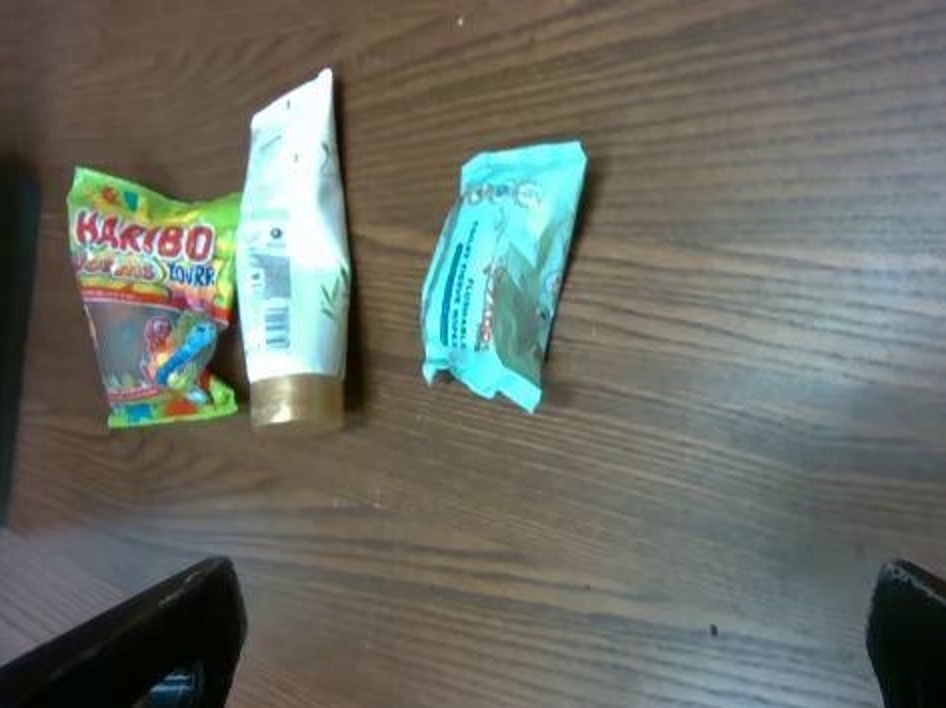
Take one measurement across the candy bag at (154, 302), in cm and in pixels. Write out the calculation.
Real size ≈ 16.1 cm
Opposite edges: (154, 193), (154, 423)
Apparent size = 423 - 193 = 230 px
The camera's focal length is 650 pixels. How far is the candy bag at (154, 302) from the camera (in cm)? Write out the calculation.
Depth = focal length × real size / apparent size = 650 × 16.1 / 230 = 45.5 cm
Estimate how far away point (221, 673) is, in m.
0.09
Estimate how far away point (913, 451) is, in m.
0.26
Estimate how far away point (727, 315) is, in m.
0.29
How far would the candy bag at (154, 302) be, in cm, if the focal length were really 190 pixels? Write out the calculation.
Depth = focal length × real size / apparent size = 190 × 16.1 / 230 = 13.3 cm
